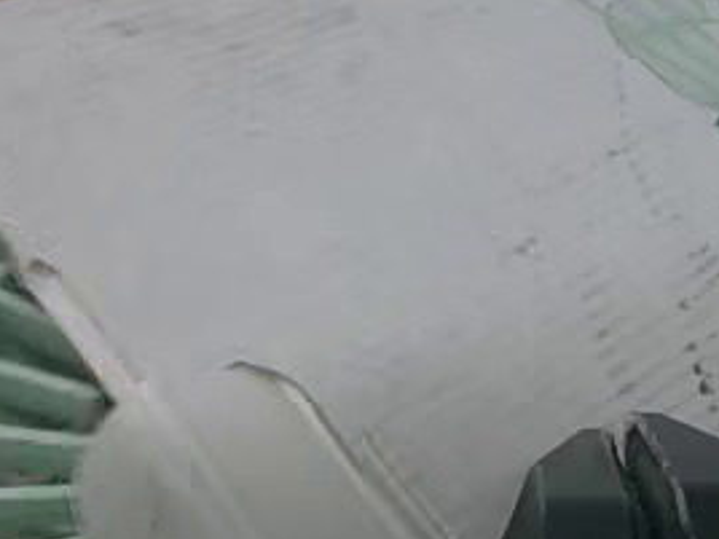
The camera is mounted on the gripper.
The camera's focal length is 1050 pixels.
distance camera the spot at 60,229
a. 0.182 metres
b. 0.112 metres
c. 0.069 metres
b
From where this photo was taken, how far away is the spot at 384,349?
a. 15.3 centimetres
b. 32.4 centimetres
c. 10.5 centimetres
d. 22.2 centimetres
c
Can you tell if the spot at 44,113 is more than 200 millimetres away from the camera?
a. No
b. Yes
a
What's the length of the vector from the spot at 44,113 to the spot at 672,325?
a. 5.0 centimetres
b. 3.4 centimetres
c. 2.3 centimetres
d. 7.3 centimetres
d
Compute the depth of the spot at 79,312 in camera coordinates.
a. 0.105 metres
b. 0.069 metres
a
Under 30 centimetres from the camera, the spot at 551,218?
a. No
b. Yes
b
